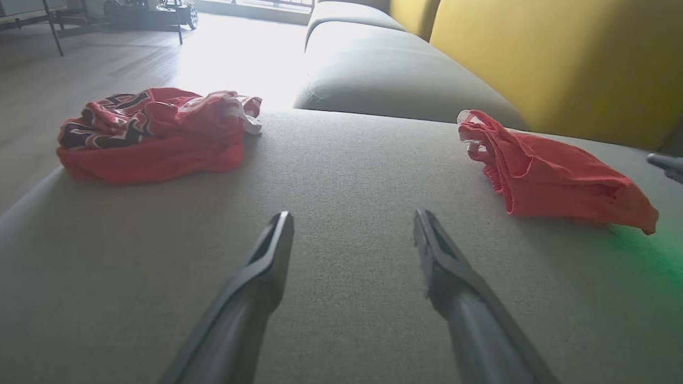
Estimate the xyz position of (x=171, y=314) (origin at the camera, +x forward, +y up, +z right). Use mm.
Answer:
(203, -79, -110)

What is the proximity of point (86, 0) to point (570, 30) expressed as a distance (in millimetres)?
2948

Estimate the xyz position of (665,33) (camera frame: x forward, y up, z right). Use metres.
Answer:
(0.520, 0.302, 0.621)

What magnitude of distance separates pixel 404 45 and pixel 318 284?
3.484ft

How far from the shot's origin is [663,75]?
0.558m

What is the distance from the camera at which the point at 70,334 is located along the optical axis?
18.8 centimetres

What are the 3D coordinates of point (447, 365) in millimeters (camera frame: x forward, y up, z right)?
(199, -111, 68)

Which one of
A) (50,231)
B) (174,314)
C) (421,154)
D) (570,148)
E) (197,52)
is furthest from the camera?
(197,52)

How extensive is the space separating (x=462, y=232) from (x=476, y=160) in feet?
0.389

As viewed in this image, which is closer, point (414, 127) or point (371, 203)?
point (371, 203)

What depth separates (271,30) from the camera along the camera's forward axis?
8.752 ft

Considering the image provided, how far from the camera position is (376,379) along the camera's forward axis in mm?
190

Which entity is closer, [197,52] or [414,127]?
[414,127]

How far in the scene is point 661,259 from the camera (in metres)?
0.281

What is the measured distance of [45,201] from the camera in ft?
0.884

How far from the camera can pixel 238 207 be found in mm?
278

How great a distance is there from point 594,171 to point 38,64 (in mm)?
2237

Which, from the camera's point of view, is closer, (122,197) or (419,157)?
(122,197)

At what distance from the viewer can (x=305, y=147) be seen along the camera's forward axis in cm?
37.3

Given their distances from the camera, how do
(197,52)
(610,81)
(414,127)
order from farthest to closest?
(197,52), (610,81), (414,127)

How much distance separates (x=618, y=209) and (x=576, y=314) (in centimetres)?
12.1

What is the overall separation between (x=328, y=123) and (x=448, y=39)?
1.055 metres

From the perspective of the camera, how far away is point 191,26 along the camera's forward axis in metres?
2.374
